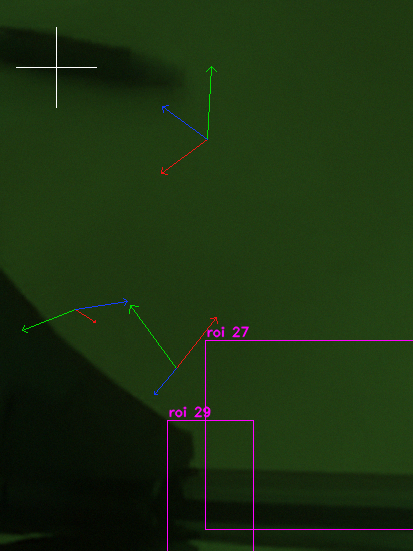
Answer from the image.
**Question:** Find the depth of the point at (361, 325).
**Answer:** about 257mm

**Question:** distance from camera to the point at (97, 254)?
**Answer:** about 266mm

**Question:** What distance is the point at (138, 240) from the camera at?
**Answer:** about 266mm

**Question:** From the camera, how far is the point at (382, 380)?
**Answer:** about 254mm

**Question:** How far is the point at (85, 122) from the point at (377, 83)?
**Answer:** about 96mm

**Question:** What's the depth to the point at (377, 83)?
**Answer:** about 268mm

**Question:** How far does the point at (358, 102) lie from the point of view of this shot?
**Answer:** about 268mm

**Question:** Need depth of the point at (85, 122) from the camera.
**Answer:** about 273mm

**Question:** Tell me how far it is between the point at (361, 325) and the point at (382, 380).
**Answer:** about 20mm

